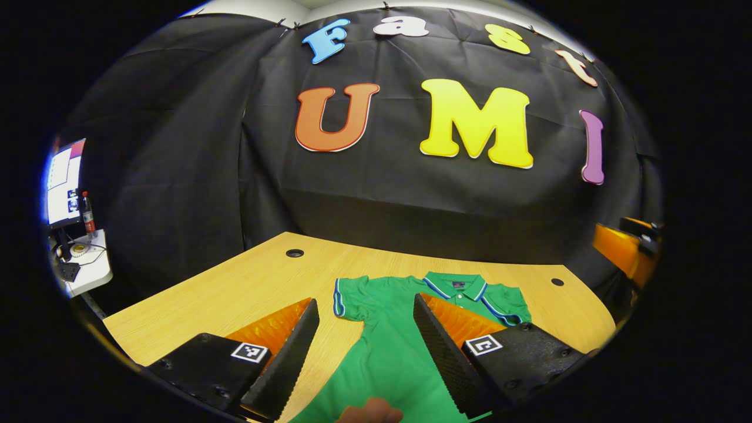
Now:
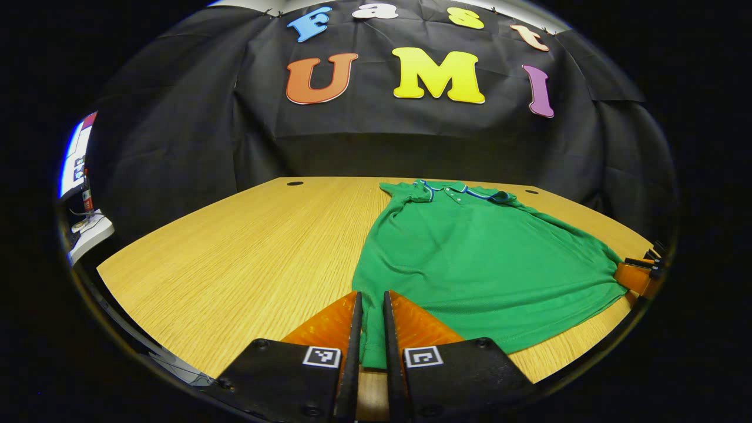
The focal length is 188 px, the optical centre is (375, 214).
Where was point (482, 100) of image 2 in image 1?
[529, 163]
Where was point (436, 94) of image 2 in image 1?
[474, 152]
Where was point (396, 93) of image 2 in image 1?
[423, 147]
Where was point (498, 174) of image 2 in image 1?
[529, 256]
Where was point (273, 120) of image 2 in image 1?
[281, 167]
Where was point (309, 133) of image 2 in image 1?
[317, 190]
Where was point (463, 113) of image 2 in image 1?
[504, 182]
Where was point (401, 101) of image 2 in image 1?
[429, 161]
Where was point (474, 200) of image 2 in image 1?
hidden
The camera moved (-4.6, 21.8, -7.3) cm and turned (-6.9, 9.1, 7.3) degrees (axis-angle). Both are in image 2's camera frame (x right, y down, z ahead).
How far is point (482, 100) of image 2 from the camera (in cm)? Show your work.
Match in image 1: (529, 163)
Lens distortion: too large to triangulate
Depth ≈ 49.3 cm
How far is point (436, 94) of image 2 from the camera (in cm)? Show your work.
Match in image 1: (474, 152)
Lens distortion: too large to triangulate
Depth ≈ 52.2 cm
